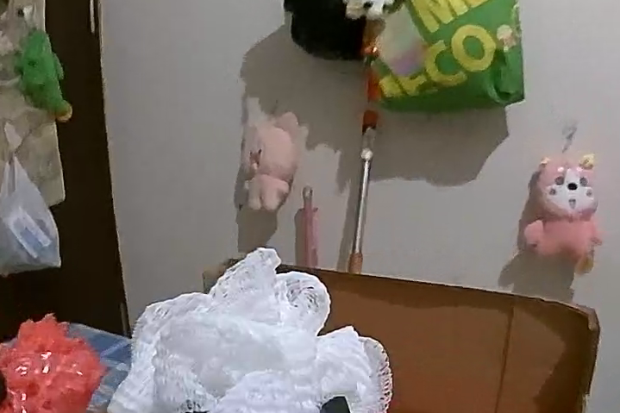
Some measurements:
Trimming one side off the image so that the pink plush toy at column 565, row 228 is cut out, which side goes, the left or right?
Options: right | left
=> right
If the image were flipped top to bottom before planning, on which side, right or left, would the pink plush toy appear?
Options: right | left
=> right
